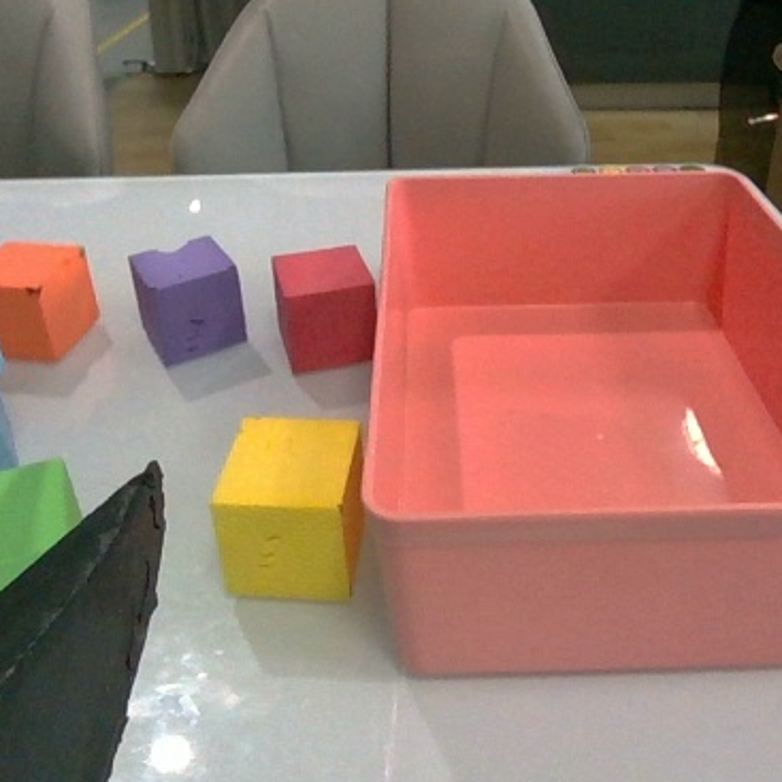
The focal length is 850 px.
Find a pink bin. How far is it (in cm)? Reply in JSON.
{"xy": [636, 416], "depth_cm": 52.7}
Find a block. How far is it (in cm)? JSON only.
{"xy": [286, 497], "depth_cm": 38.0}
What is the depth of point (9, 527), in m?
0.364
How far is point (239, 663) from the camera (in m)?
0.382
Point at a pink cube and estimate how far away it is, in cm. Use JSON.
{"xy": [322, 288], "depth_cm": 54.8}
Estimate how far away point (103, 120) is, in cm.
102.8
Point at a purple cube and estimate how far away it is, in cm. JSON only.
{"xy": [190, 305], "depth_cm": 56.9}
